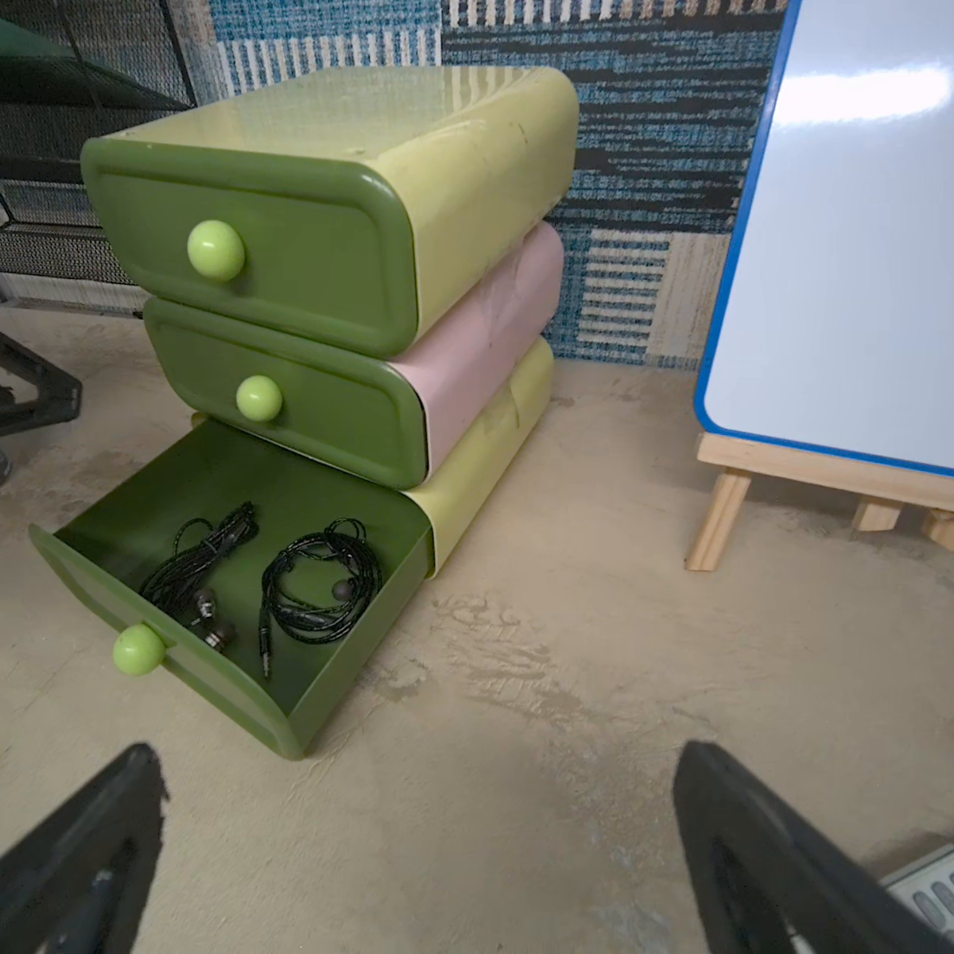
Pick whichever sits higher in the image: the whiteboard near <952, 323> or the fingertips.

The whiteboard near <952, 323>

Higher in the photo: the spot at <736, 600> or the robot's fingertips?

The spot at <736, 600>

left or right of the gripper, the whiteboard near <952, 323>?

Right

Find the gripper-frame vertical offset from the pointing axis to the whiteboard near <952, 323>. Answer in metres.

0.034 metres up

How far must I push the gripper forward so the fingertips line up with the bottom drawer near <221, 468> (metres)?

0.312 metres

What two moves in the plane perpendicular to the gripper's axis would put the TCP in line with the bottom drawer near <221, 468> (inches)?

6.3 inches left; 3.8 inches down

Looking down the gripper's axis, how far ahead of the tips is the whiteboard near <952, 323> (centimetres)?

19.5 centimetres

